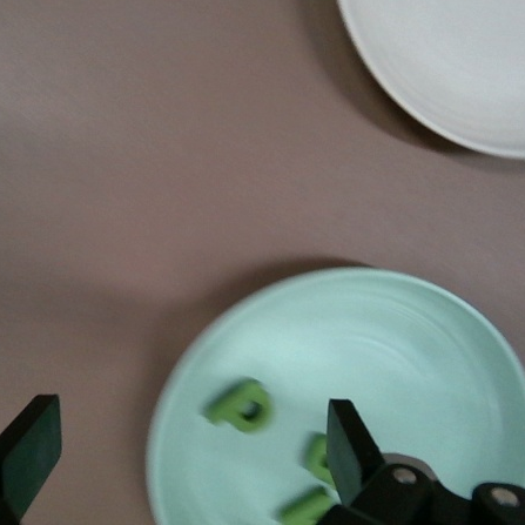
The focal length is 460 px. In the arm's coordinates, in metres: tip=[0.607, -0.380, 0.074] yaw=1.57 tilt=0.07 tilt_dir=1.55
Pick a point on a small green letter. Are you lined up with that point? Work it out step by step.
Small green letter: at (244, 406)
Where the gripper would land: (194, 365)
Offset right in the image ≈ 0.026 m
Offset up in the image ≈ -0.029 m
Image right, in the arm's axes = (cos(yaw), sin(yaw)) = (cos(1.57), sin(1.57)) = (0.001, 1.000)
Image up, in the arm's axes = (-sin(yaw), cos(yaw)) = (-1.000, 0.001)
Move = offset right · image right + offset up · image up = 0.026 · (0.001, 1.000) + (-0.029) · (-1.000, 0.001) = (0.029, 0.026) m
Target = tip + move = (0.607, -0.380) + (0.029, 0.026) = (0.636, -0.354) m
Distance to move = √(0.029² + 0.026²) = 0.039 m
Lined up (within 0.02 m)? 0.039 ≥ 0.02, so no
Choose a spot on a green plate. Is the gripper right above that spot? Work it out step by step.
Green plate: at (382, 340)
Where the gripper would land: (194, 365)
Offset right in the image ≈ 0.100 m
Offset up in the image ≈ 0.004 m
Image right, in the arm's axes = (cos(yaw), sin(yaw)) = (cos(1.57), sin(1.57)) = (0.001, 1.000)
Image up, in the arm's axes = (-sin(yaw), cos(yaw)) = (-1.000, 0.001)
Move = offset right · image right + offset up · image up = 0.100 · (0.001, 1.000) + 0.004 · (-1.000, 0.001) = (-0.004, 0.100) m
Target = tip + move = (0.607, -0.380) + (-0.004, 0.100) = (0.603, -0.280) m
Distance to move = √((-0.004)² + 0.100²) = 0.100 m
Lined up (within 0.02 m)? 0.100 ≥ 0.02, so no
